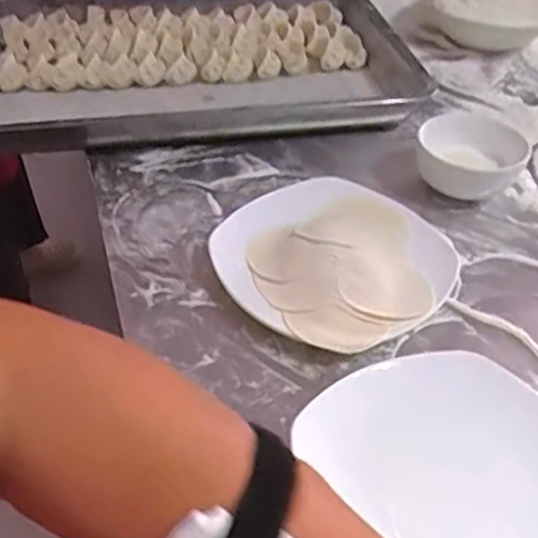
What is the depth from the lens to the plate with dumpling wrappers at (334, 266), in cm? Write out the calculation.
Edge pixels: (211, 262), (460, 262)
True size across the line of sight ≈ 20.7 cm
Size in the image = 460 - 211 = 249 px
Focal length ≈ 690 px
Depth = focal length × true size / size in the image = 690 × 20.7 / 249 = 57.4 cm
